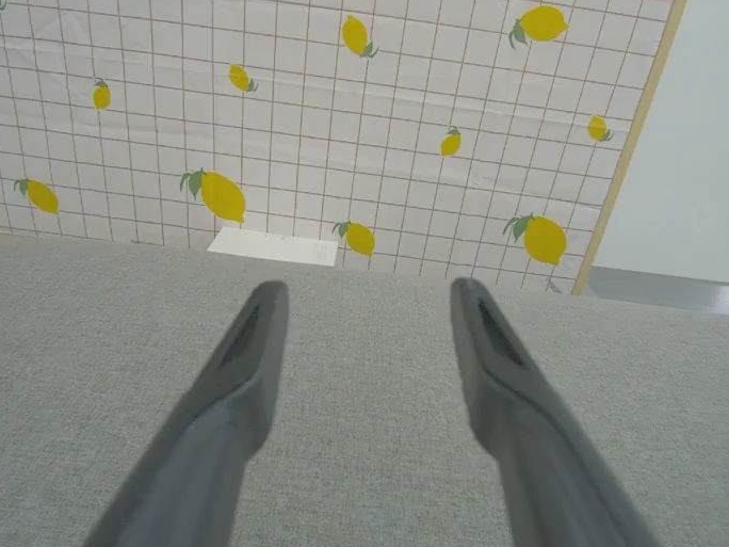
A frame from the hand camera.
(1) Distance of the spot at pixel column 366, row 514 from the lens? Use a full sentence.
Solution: Seen from the camera, the spot at pixel column 366, row 514 lies at a depth of 9.0 inches.
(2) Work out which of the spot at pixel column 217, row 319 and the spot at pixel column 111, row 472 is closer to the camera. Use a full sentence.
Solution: Between the spot at pixel column 217, row 319 and the spot at pixel column 111, row 472, the one that comes first in depth is the spot at pixel column 111, row 472.
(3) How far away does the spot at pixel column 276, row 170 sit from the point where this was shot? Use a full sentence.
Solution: The scene depth at the spot at pixel column 276, row 170 is 36.4 inches.
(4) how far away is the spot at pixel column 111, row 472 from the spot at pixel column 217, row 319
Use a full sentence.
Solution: Going straight from the spot at pixel column 217, row 319 to the spot at pixel column 111, row 472 covers 5.1 inches.
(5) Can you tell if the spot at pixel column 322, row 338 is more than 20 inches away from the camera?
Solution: No.
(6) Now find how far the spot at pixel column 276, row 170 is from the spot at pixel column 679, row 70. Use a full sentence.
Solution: The segment joining the spot at pixel column 679, row 70 and the spot at pixel column 276, row 170 has a length of 31.1 inches.
